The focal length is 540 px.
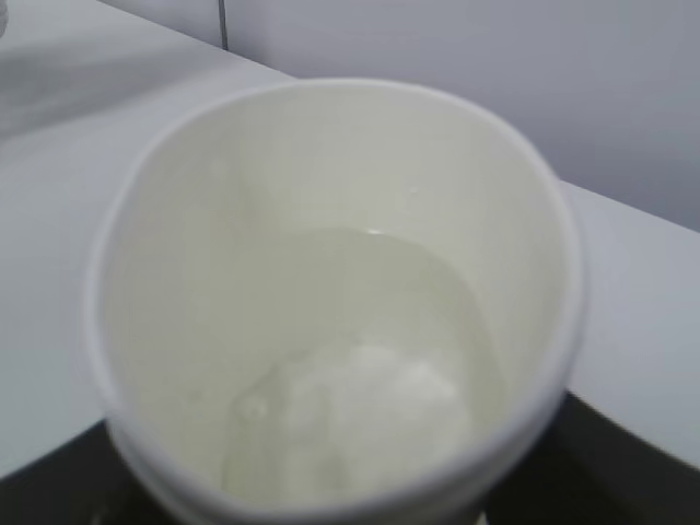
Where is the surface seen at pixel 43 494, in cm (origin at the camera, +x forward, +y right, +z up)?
(6.2, -3.6, -2.9)

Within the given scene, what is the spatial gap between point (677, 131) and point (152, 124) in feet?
0.889

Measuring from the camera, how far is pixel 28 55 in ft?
1.286

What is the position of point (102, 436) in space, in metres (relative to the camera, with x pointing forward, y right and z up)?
(0.074, -0.034, -0.027)

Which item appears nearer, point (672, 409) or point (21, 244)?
point (672, 409)

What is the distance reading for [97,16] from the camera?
18.18 inches

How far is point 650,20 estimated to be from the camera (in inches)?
9.24

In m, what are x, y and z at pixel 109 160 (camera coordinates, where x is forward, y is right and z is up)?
(0.276, -0.124, 0.042)

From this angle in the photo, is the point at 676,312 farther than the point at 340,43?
No

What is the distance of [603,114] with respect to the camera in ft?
0.873

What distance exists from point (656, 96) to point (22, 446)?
0.279 metres

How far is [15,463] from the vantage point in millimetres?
146

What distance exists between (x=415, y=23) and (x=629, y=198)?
0.494ft

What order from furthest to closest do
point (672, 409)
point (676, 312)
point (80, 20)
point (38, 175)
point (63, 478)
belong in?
1. point (80, 20)
2. point (38, 175)
3. point (676, 312)
4. point (672, 409)
5. point (63, 478)

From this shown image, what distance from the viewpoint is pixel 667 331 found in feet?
0.617

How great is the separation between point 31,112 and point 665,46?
336 mm

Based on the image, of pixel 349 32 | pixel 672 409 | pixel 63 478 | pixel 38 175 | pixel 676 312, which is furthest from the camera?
pixel 349 32

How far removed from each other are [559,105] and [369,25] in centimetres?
12.5

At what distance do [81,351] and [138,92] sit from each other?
216 millimetres

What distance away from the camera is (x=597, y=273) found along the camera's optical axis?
21.2 cm

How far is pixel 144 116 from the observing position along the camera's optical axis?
0.316 meters

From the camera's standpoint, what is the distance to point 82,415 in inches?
6.23

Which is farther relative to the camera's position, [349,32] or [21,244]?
[349,32]
